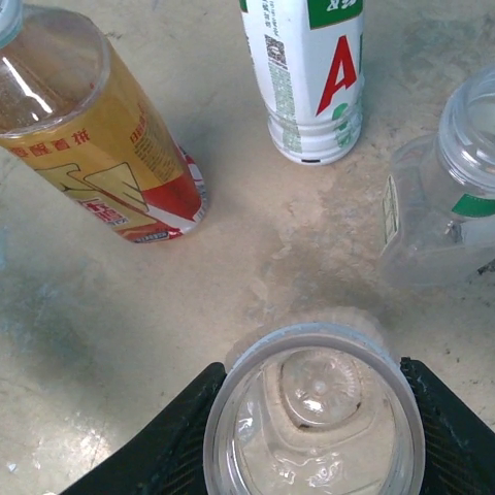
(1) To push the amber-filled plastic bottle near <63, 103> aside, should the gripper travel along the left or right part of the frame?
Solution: left
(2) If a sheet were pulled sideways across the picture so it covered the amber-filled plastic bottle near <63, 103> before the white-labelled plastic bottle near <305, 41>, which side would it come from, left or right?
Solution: left
